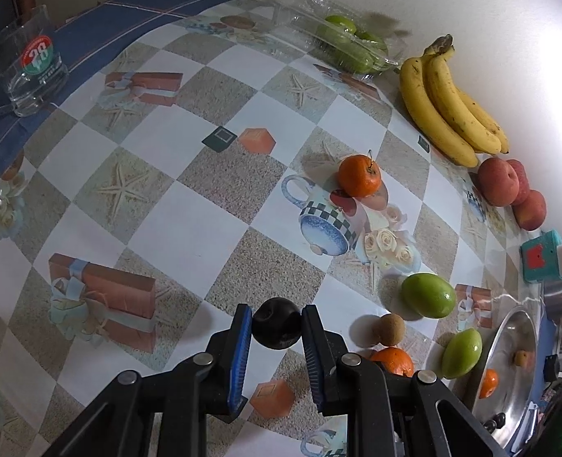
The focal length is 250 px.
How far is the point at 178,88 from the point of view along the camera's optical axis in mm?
206

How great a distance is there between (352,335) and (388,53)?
369mm

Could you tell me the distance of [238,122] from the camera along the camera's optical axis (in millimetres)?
209

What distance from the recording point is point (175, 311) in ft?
0.49

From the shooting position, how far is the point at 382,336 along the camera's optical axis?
0.17 metres

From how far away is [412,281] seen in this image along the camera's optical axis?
0.604 ft

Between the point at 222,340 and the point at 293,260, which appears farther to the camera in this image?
the point at 293,260

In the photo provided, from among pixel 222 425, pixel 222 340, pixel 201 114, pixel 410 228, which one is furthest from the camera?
pixel 410 228

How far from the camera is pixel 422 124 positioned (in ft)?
0.90

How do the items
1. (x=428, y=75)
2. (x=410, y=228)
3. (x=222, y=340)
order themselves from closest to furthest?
(x=222, y=340), (x=410, y=228), (x=428, y=75)

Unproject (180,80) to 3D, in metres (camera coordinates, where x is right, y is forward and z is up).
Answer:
(-0.099, 0.209, 0.151)

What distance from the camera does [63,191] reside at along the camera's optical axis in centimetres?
14.9

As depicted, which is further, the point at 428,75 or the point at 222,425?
the point at 428,75

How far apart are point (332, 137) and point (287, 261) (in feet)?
0.43

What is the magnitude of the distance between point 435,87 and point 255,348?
355 millimetres

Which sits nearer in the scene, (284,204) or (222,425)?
(222,425)

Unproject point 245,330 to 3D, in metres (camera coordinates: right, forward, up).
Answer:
(-0.014, 0.095, -0.041)

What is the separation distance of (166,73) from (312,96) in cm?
15.6

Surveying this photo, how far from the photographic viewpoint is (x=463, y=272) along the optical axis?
230 mm

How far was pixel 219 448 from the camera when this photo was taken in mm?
124

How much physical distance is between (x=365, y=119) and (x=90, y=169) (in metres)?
0.28

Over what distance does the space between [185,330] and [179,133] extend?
15.7cm

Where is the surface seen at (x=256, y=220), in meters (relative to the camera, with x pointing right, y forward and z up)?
(-0.018, 0.186, 0.006)
